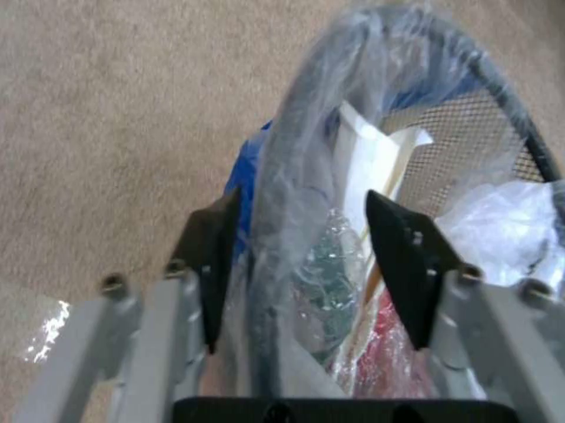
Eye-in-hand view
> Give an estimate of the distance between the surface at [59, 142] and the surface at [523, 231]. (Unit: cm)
40.4 cm
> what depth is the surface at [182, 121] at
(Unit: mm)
359 mm
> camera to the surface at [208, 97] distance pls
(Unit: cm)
38.1 cm
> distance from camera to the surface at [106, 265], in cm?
29.1 cm
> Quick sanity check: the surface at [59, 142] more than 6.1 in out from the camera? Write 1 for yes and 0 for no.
1
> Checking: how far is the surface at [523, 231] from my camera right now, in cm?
17.7 cm
